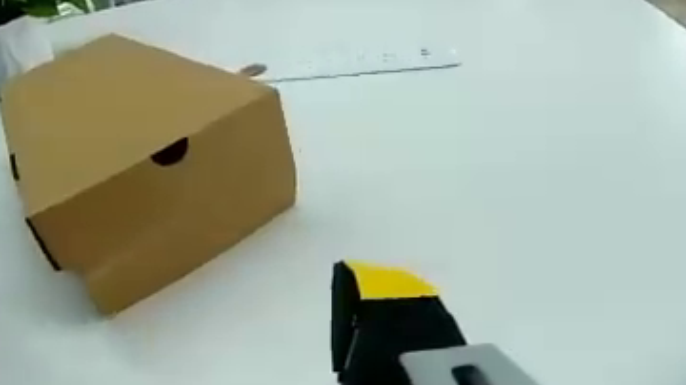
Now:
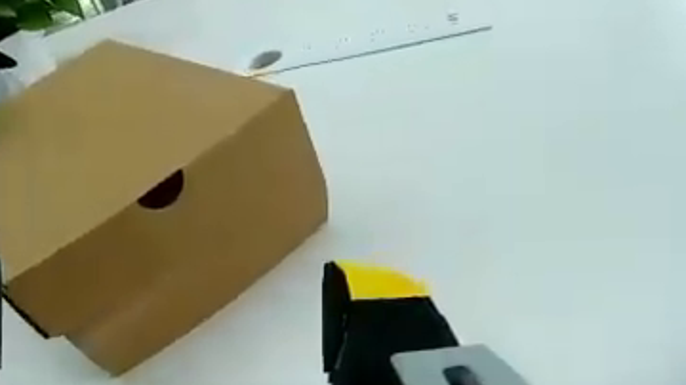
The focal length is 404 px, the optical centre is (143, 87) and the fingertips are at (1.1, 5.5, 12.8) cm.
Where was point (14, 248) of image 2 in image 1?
[35, 190]
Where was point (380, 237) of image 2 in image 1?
[340, 221]
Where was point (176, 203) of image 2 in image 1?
[180, 163]
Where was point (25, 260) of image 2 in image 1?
[48, 198]
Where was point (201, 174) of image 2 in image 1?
[200, 145]
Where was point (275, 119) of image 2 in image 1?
[261, 111]
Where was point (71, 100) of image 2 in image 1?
[78, 79]
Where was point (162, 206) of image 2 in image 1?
[170, 164]
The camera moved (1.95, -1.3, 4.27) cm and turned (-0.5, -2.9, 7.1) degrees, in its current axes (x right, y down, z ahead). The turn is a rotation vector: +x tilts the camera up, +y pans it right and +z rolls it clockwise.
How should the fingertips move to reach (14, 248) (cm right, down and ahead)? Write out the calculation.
In image 1: (35, 190)
Lens distortion: too large to triangulate
Depth ≈ 16.5 cm
Right of the camera ≈ -5.8 cm
Down from the camera ≈ 7.3 cm
From the fingertips = (right, down, depth) − fingertips = (-5.8, 7.3, 16.5) − (1.1, 5.5, 12.8) = (-6.9, 1.8, 3.7) cm
Between the fingers? no
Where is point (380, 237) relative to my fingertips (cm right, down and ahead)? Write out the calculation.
In image 1: (340, 221)
Lens distortion: too large to triangulate
Depth ≈ 18.1 cm
Right of the camera ≈ 12.8 cm
Down from the camera ≈ 8.2 cm
From the fingertips = (right, down, depth) − fingertips = (12.8, 8.2, 18.1) − (1.1, 5.5, 12.8) = (11.7, 2.7, 5.3) cm
Between the fingers? no
